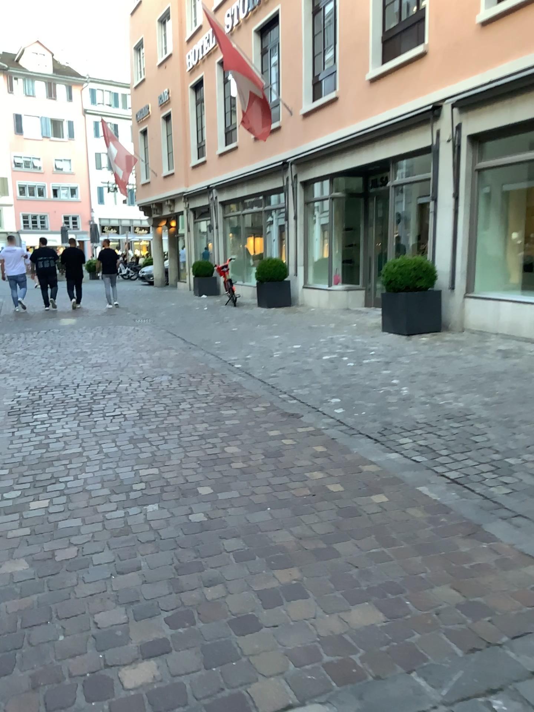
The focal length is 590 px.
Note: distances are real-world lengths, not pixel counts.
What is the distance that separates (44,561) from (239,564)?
799 millimetres

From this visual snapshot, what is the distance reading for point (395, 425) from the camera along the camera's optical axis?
13.8 feet

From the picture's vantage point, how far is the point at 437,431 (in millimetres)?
4055

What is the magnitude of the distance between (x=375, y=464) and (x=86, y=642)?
2.02 metres

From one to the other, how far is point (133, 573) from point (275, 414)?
2387 millimetres

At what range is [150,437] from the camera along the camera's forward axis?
4031 mm

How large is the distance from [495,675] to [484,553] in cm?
75

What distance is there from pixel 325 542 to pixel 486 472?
126cm

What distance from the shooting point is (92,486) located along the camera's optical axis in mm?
3178

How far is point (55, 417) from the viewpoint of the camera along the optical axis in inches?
182

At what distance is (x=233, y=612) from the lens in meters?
2.01

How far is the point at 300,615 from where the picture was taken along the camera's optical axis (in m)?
1.99

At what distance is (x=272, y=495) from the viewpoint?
3033 mm

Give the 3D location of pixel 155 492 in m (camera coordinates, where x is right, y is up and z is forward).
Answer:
(-0.57, -0.75, 3.08)

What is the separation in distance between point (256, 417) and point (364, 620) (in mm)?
2604

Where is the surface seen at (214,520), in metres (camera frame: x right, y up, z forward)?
(-0.24, -0.80, 2.74)

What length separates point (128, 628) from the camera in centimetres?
194

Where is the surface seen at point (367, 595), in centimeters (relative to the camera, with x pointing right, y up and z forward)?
(36, -87, 210)
